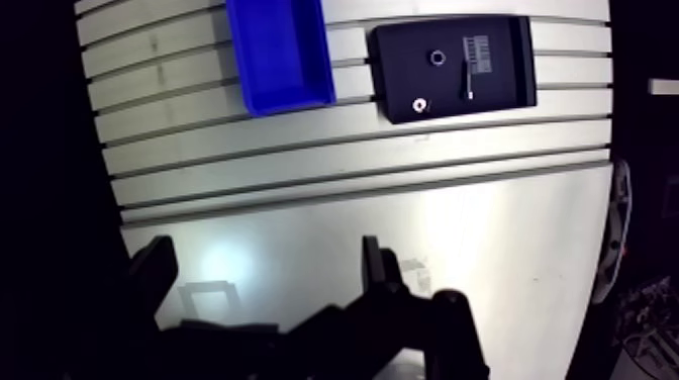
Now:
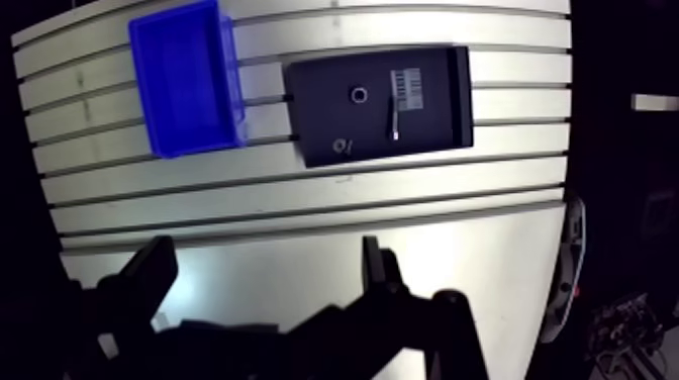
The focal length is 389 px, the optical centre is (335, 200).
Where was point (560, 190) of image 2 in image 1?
[606, 151]
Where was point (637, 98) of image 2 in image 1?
[653, 83]
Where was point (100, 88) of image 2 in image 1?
[176, 51]
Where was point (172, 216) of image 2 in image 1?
[250, 180]
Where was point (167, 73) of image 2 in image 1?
[250, 35]
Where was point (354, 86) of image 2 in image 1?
[432, 50]
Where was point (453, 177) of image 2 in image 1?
[517, 137]
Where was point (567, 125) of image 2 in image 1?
[610, 91]
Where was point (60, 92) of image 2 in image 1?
[130, 57]
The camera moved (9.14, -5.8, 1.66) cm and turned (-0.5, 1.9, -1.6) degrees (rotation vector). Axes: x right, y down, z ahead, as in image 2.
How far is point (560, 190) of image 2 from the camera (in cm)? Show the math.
In image 1: (606, 151)
Lens distortion: too large to triangulate
Estimated depth: about 52.1 cm
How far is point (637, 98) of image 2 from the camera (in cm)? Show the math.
In image 1: (653, 83)
Lens distortion: too large to triangulate
Estimated depth: about 141.3 cm
